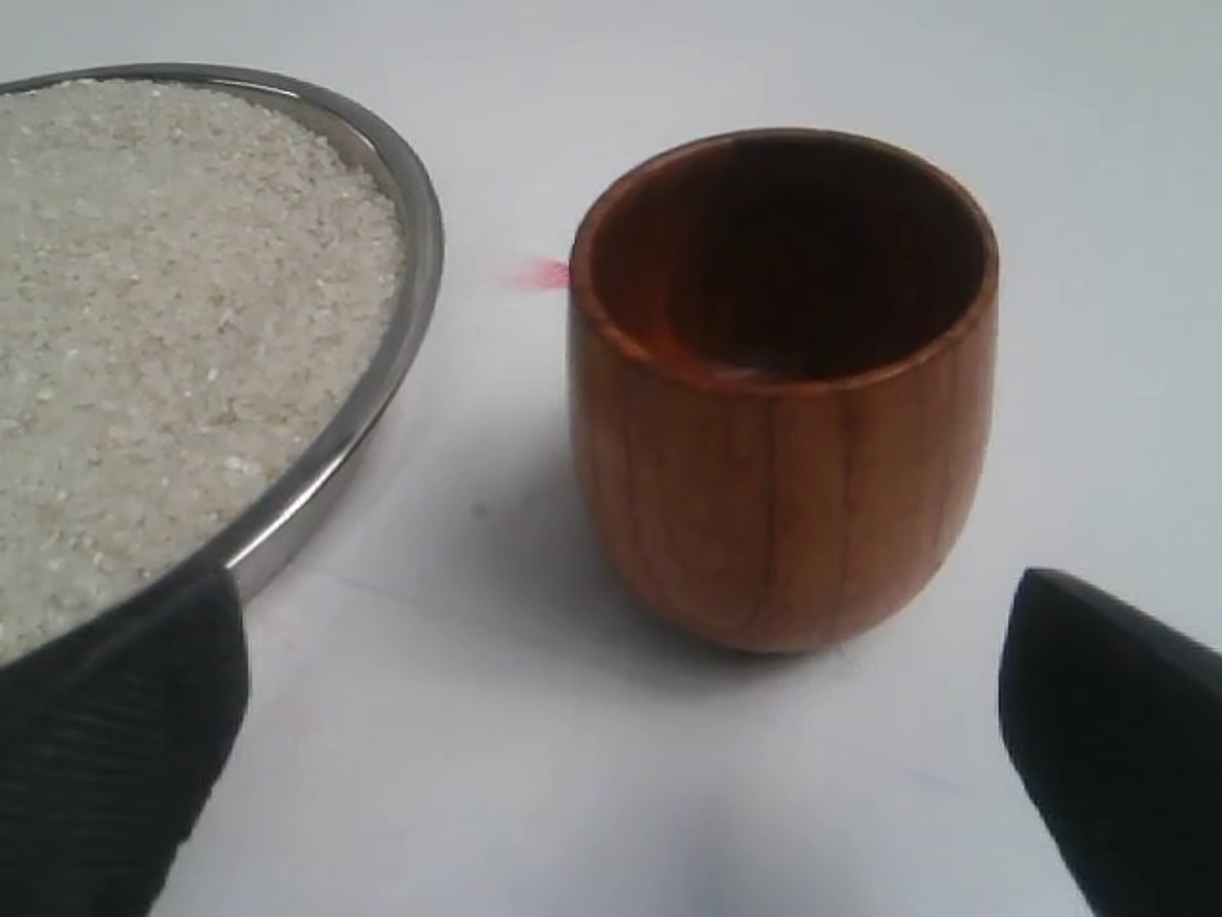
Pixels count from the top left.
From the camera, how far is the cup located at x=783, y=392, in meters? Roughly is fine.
0.12 meters
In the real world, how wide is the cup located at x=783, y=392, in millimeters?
66 millimeters
